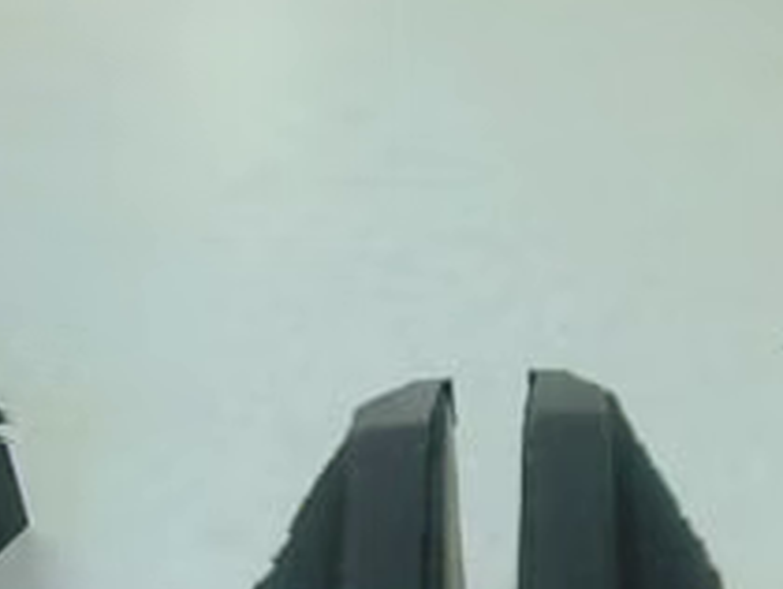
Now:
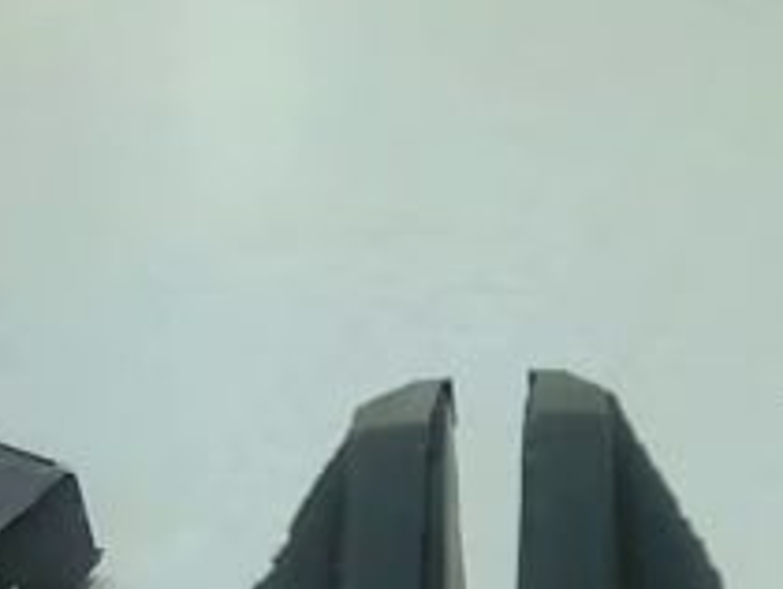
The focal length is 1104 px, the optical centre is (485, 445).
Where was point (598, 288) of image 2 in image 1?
[588, 239]
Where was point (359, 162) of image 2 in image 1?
[344, 114]
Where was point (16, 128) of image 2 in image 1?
out of view
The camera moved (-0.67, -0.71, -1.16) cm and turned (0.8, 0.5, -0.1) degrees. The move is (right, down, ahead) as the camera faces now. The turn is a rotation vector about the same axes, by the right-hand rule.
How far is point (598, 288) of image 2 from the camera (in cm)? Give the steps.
Match in image 1: (588, 239)
Lens distortion: small
With the camera's turn undone = (588, 239) rotated by (-0.8, -0.5, 0.1) degrees = (578, 255)
Disparity in y = 255 - 288 = -33 px
Pixels from centre = 255 - 445 = -190 px
Depth = (focal length * move down - pixels from centre * move ahead) / disparity = (1104 * (-0.71) - (-190) * (-1.16)) / (-33) = (-783.84 - 220.4) / (-33) = -1004.24 / (-33) = 30.4 cm
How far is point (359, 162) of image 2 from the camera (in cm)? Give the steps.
Match in image 1: (344, 114)
Lens distortion: small
With the camera's turn undone = (344, 114) rotated by (-0.8, -0.5, 0.1) degrees = (335, 130)
Disparity in y = 130 - 162 = -32 px
Pixels from centre = 130 - 445 = -315 px
Depth = (focal length * move down - pixels from centre * move ahead) / disparity = (1104 * (-0.71) - (-315) * (-1.16)) / (-32) = (-783.84 - 365.4) / (-32) = -1149.24 / (-32) = 35.9 cm
